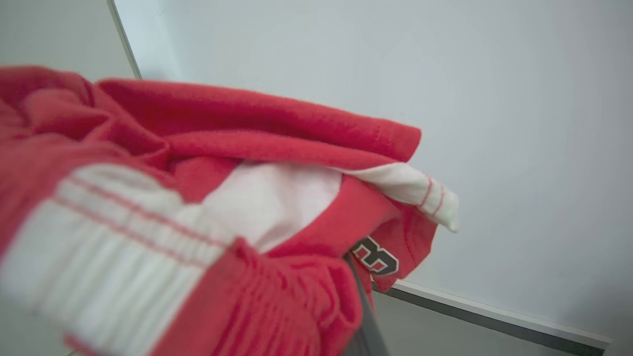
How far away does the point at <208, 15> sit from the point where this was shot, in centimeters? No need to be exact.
60 centimeters
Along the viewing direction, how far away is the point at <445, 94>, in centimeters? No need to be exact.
39 centimeters
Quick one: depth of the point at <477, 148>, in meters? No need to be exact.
0.40 meters
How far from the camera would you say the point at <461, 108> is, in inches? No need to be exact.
15 inches
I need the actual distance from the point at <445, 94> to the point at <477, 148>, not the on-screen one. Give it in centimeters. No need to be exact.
11 centimeters
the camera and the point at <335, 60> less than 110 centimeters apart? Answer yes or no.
yes
